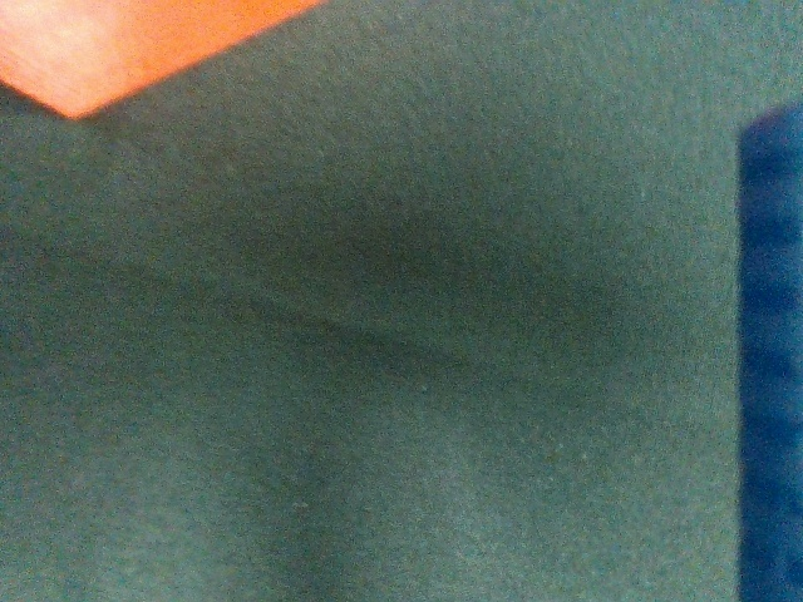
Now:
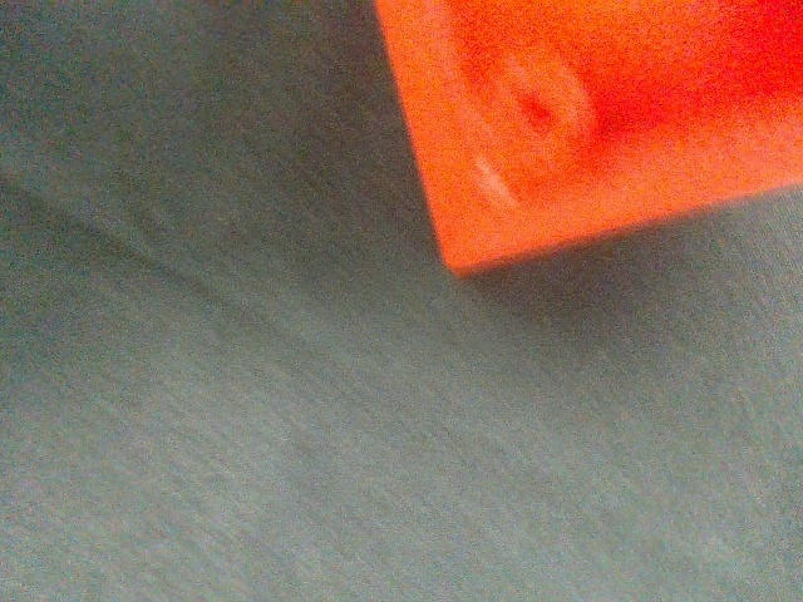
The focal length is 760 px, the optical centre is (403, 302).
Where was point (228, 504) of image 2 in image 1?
out of view
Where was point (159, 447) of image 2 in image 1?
out of view
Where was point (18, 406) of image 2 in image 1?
out of view
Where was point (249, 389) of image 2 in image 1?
out of view
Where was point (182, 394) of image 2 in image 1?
out of view
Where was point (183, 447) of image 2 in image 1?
out of view
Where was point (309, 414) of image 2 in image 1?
out of view
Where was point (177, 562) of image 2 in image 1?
out of view
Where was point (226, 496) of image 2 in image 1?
out of view
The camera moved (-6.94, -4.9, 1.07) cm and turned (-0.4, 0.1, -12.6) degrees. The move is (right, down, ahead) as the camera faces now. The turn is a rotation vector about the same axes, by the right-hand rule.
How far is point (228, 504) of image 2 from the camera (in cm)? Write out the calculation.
In image 1: out of view, so can't triangulate
Estimated depth ≈ 15.2 cm
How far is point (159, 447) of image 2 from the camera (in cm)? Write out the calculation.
In image 1: out of view, so can't triangulate
Estimated depth ≈ 15.2 cm
